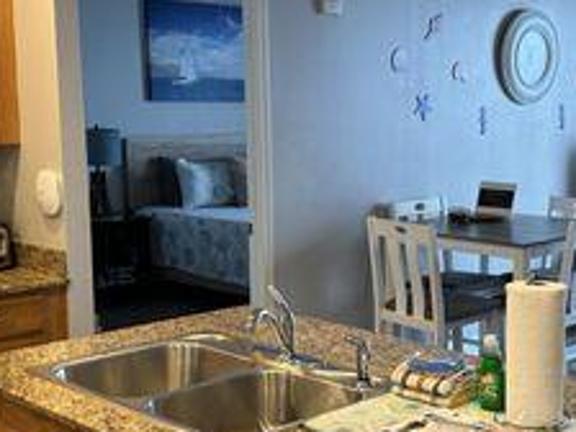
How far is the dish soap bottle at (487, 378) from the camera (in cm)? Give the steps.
Endpoints: (491, 334), (488, 411)
Physical size ≈ 15.8 cm
Size in the image = √((491 - 488)² + (411 - 334)²) = 77 px
Focal length ≈ 950 px
Depth = focal length · physical size / size in the image = 950 · 15.8 / 77 = 194.9 cm
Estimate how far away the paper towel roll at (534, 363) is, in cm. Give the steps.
Endpoints: (535, 280), (533, 428)
Physical size ≈ 27.9 cm
Size in the image = √((535 - 533)² + (428 - 280)²) = 148 px
Depth = focal length · physical size / size in the image = 950 · 27.9 / 148 = 179.1 cm
